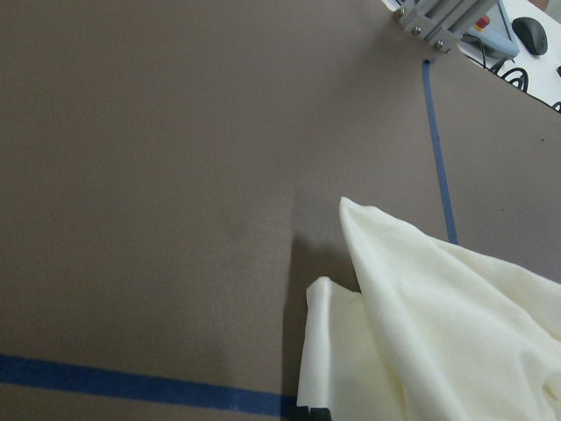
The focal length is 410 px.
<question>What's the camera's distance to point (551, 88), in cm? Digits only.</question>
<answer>85.4</answer>
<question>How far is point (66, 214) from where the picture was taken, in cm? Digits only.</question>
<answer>18.7</answer>
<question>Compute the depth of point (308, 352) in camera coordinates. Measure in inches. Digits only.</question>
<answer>8.0</answer>
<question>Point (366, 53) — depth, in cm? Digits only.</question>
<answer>37.1</answer>
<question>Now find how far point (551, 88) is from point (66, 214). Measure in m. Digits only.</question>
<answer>0.980</answer>
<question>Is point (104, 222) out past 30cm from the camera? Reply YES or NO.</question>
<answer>NO</answer>
